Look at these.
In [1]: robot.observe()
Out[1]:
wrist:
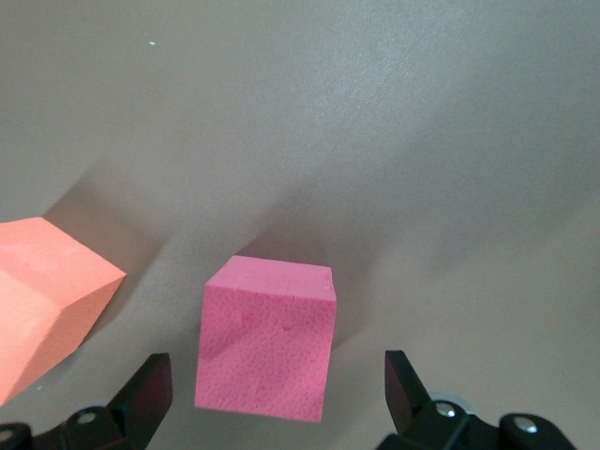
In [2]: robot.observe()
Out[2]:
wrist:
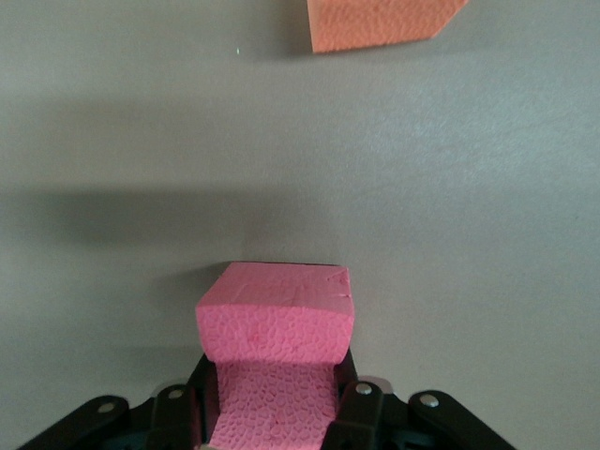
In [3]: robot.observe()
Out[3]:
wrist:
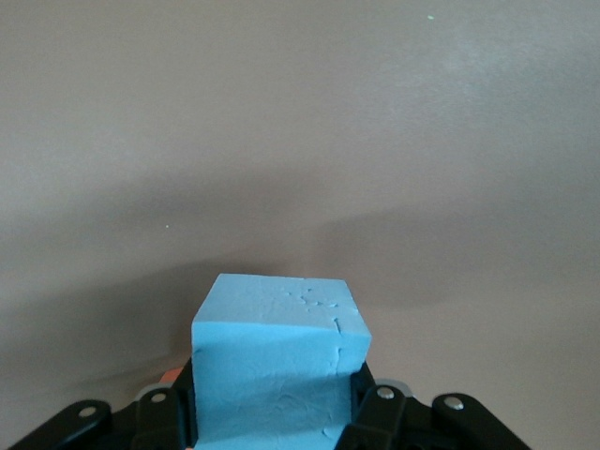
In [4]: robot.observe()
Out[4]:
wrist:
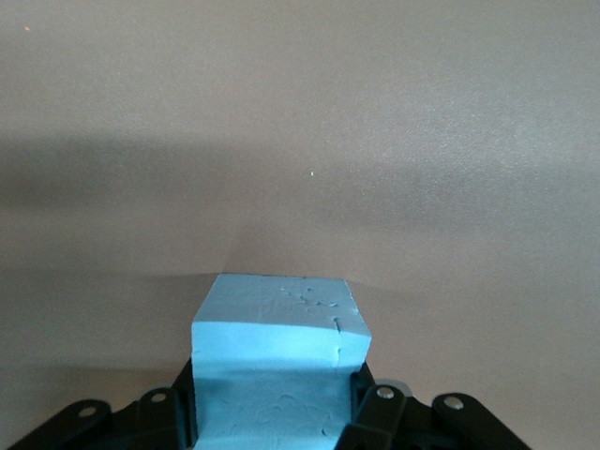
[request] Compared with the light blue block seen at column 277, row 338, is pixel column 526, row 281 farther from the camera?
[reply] yes
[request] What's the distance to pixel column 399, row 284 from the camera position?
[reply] 182 mm
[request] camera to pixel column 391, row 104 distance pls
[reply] 166 mm
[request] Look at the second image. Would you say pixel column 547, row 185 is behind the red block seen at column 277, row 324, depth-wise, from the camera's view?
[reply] yes
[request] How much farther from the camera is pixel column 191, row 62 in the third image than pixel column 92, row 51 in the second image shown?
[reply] 57 mm
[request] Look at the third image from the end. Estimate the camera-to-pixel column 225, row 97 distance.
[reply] 183 mm
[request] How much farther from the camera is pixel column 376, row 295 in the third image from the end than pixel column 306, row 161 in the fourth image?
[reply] 28 mm
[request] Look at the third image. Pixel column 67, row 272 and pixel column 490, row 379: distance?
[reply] 338 mm
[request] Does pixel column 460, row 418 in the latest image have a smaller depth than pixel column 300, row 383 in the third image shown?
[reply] yes
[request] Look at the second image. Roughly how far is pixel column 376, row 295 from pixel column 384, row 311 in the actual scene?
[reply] 10 mm
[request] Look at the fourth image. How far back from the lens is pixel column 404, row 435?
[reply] 102 mm
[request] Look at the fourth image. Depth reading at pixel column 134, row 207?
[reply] 170 mm
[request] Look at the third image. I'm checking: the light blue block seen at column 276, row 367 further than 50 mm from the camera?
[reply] yes
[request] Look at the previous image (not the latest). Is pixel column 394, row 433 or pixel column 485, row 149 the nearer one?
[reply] pixel column 394, row 433
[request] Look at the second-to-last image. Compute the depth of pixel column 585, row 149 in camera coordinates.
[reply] 240 mm
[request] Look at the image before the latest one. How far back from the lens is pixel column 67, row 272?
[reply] 274 mm
